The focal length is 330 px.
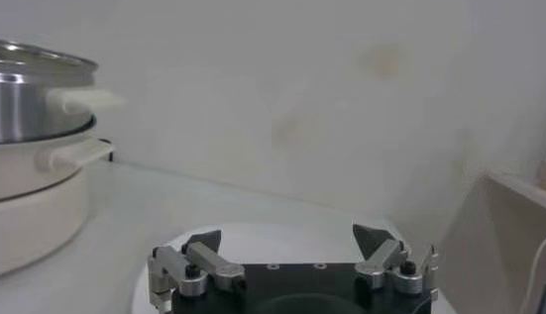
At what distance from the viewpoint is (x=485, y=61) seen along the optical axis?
0.633m

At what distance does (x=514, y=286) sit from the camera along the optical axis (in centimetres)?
75.5

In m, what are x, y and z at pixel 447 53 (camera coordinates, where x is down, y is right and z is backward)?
(-0.201, 0.340, -0.632)

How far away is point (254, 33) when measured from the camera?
63.5cm

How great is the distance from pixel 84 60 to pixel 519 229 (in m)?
0.910

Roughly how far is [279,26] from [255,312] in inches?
23.17

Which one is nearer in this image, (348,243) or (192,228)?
(192,228)

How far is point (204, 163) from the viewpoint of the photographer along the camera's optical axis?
70.6cm

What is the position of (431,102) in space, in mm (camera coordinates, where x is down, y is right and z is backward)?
(-110, 321, -658)

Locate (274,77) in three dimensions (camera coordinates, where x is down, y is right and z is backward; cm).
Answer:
(-15.8, 0.4, -65.5)

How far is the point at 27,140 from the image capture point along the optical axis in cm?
31.3

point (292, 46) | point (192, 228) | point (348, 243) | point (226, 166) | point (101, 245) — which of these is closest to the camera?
point (101, 245)

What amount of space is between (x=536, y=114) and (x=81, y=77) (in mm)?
807

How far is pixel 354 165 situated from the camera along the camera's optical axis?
27.52 inches

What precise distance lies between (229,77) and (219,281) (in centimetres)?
55.6

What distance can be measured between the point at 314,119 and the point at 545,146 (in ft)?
1.597

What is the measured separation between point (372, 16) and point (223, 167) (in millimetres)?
424

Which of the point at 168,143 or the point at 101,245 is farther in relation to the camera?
the point at 168,143

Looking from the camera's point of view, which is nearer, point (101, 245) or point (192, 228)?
point (101, 245)

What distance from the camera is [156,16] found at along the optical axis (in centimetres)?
64.4

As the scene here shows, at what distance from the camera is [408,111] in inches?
26.12

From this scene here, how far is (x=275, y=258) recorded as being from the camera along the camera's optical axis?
46.9 cm

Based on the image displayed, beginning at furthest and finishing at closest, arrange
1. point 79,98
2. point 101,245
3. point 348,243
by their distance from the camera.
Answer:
point 348,243 → point 101,245 → point 79,98
